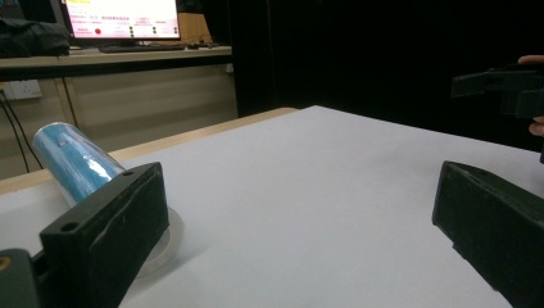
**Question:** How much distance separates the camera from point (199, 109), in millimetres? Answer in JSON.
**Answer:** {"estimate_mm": 1780}

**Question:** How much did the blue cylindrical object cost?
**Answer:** The photo can't show what the blue cylindrical object cost.

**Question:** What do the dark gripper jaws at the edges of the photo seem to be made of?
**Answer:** They seem to be made of black plastic or rubber.

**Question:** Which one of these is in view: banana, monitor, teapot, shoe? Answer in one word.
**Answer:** Monitor

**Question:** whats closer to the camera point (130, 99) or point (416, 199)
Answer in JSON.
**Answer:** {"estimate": "point (416, 199)"}

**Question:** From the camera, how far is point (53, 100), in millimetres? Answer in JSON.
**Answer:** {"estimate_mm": 1209}

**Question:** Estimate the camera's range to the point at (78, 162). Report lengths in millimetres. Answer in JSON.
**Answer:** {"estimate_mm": 285}

